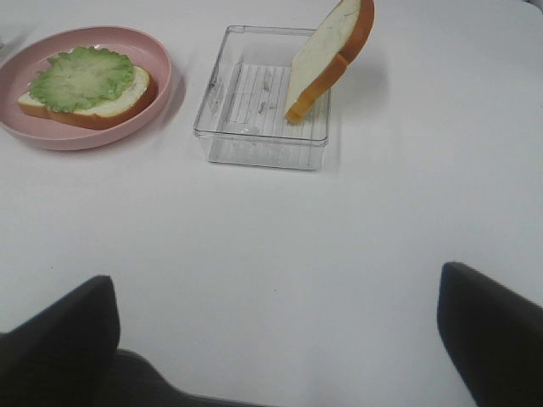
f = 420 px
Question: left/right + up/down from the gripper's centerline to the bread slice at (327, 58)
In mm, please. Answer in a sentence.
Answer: Relative to where the gripper currently aims, the bread slice at (327, 58) lies 63 mm right and 41 mm up.

